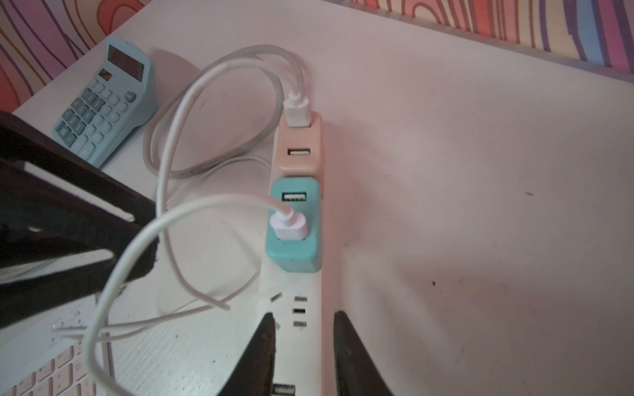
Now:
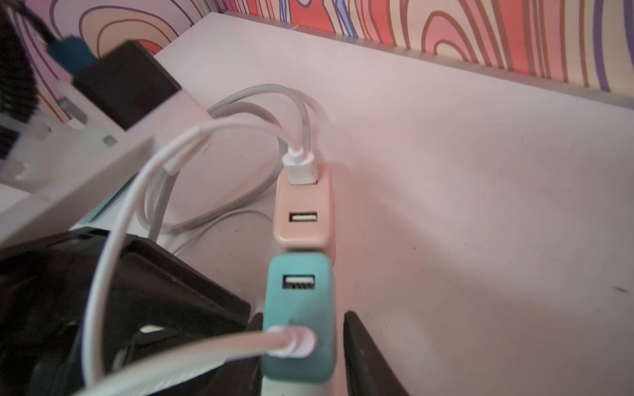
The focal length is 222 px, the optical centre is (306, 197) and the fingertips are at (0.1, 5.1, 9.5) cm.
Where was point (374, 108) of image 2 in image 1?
[359, 66]
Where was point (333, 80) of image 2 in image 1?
[322, 41]
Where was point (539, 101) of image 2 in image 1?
[497, 61]
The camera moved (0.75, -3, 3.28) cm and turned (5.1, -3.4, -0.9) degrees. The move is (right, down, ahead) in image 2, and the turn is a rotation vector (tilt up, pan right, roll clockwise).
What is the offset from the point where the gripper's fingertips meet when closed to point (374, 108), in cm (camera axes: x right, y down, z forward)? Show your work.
Same point in image 1: (359, 66)
Lens distortion: small, but non-square pixels can throw off triangulation
Estimated depth ≈ 21.8 cm
Right of the camera ≈ 6.7 cm
Down from the camera ≈ -8.2 cm
From the fingertips = (right, down, depth) - fingertips = (6.7, -8.2, 21.8) - (0.1, 5.1, 9.5) = (6.6, -13.3, 12.3) cm
Would closing now pinch that exact spot? no
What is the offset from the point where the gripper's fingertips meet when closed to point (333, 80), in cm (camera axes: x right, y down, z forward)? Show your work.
Same point in image 1: (322, 41)
Lens distortion: small, but non-square pixels can throw off triangulation
Estimated depth ≈ 25.4 cm
Right of the camera ≈ 3.1 cm
Down from the camera ≈ -12.5 cm
From the fingertips = (right, down, depth) - fingertips = (3.1, -12.5, 25.4) - (0.1, 5.1, 9.5) = (3.0, -17.6, 15.9) cm
Would closing now pinch that exact spot? no
